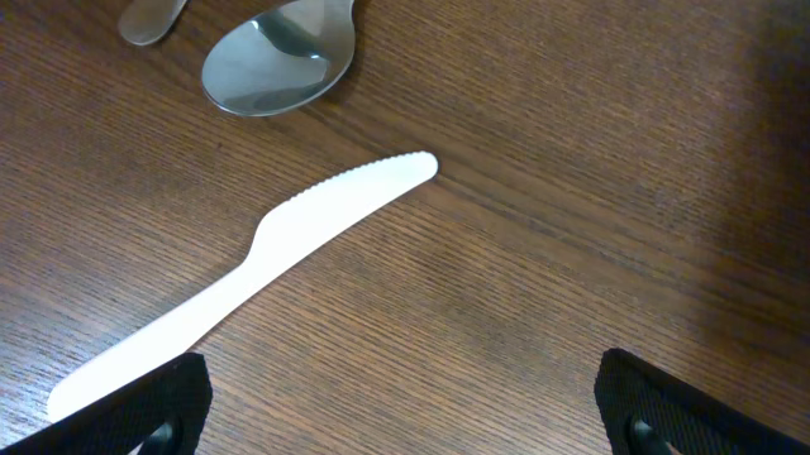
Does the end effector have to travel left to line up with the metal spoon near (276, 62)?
yes
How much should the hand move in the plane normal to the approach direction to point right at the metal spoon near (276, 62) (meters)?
Go 0.047 meters left and 0.061 meters up.
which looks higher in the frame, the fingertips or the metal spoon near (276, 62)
In the frame, the metal spoon near (276, 62) appears higher than the fingertips.
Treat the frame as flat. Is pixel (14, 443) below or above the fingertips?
Pixel (14, 443) appears below the fingertips in the frame.
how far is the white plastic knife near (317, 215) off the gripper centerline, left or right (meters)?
From here, 0.034 meters left.
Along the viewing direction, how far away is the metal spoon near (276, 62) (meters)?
Approximately 0.150 meters.
